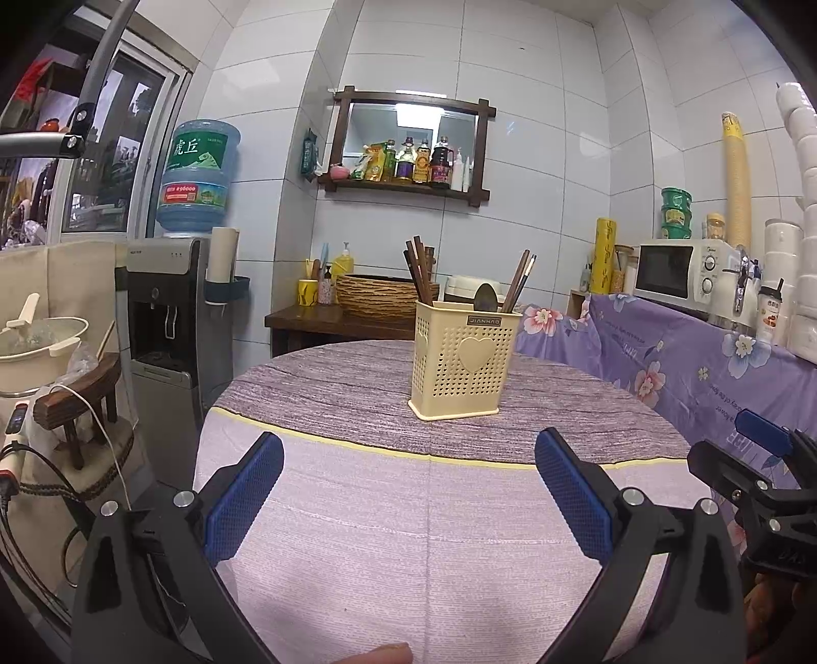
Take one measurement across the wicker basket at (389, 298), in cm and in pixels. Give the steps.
Physical span: about 14.2 cm
Edge pixels: (373, 318), (378, 275)
Span in the image = sqrt((378 - 373)^2 + (318 - 275)^2) = 43 px
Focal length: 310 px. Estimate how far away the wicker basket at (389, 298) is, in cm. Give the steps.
Depth = focal length * physical span / span in the image = 310 * 14.2 / 43 = 102.4 cm
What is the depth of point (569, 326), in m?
0.981
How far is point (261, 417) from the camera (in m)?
0.365
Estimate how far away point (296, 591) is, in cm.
14.9
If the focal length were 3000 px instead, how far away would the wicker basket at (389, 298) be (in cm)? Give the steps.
Depth = focal length * physical span / span in the image = 3000 * 14.2 / 43 = 990.7 cm
